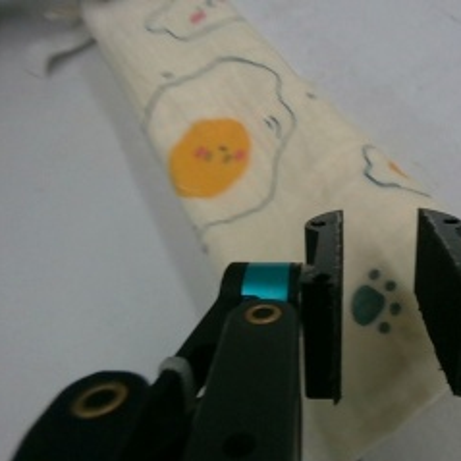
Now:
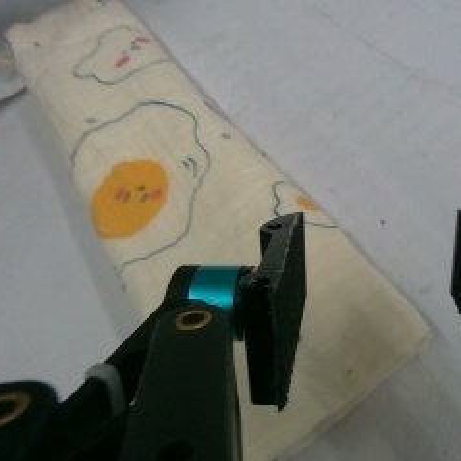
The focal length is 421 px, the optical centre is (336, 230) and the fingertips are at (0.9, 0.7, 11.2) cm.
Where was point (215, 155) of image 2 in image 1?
[300, 115]
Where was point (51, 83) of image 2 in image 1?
[123, 36]
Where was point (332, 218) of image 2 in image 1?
[424, 189]
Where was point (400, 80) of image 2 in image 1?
out of view
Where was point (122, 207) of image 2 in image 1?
[203, 166]
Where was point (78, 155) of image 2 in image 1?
[155, 109]
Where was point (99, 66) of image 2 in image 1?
[173, 21]
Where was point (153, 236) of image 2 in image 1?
[236, 198]
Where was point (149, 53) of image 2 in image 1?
[224, 11]
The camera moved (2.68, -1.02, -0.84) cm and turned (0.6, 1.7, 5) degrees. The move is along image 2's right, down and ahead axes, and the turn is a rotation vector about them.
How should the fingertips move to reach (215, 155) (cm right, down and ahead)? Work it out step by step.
Same point in image 1: (300, 115)
Lens distortion: small
Corrected for the turn = (300, 115) rotated by (-0.6, -1.7, -5) degrees = (278, 123)
Shift in x = 278 - 215 = 63 px
Pixels from centre = 278 - 336 = -58 px
Depth = (focal length * move right - pixels from centre * move ahead) / shift = (421 * 2.68 - (-58) * (-0.84)) / 63 = (1128.28 - 48.72) / 63 = 1079.56 / 63 = 17.1 cm
Right of the camera = (x - centre x) * depth / focal length = (215 - 336) * 17.1 / 421 = -4.9 cm
Down from the camera = (y - centre y) * depth / focal length = (155 - 230) * 17.1 / 421 = -3.0 cm
Offset = (right, down, depth) - fingertips = (-4.9, -3.0, 17.1) - (0.9, 0.7, 11.2) = (-5.8, -3.7, 5.9) cm
Would the fingertips close on that exact spot? no
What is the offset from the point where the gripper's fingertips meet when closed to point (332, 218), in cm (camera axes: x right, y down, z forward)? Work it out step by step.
Same point in image 1: (424, 189)
Lens distortion: small
Corrected for the turn = (424, 189) rotated by (-0.6, -1.7, -5) degrees = (407, 187)
Shift in x = 407 - 332 = 75 px
Pixels from centre = 407 - 336 = 71 px
Depth = (focal length * move right - pixels from centre * move ahead) / shift = (421 * 2.68 - 71 * (-0.84)) / 75 = (1128.28 - (-59.64)) / 75 = 1187.92 / 75 = 15.8 cm
Right of the camera = (x - centre x) * depth / focal length = (332 - 336) * 15.8 / 421 = -0.2 cm
Down from the camera = (y - centre y) * depth / focal length = (218 - 230) * 15.8 / 421 = -0.5 cm
Offset = (right, down, depth) - fingertips = (-0.2, -0.5, 15.8) - (0.9, 0.7, 11.2) = (-1.1, -1.2, 4.6) cm
Would the fingertips close on that exact spot? no
